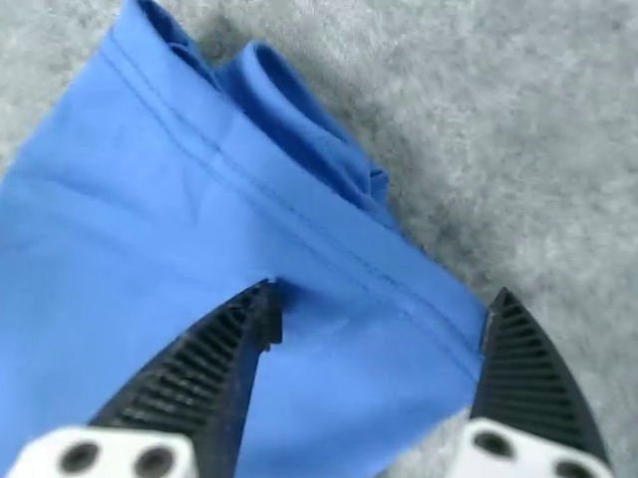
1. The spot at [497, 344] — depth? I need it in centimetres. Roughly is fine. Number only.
10
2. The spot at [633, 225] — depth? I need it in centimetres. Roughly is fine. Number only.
12
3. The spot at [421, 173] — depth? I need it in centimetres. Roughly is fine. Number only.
14
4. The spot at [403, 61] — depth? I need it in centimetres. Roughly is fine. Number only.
13
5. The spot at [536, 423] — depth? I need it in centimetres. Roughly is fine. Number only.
8
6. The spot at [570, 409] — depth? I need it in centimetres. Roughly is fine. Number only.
8
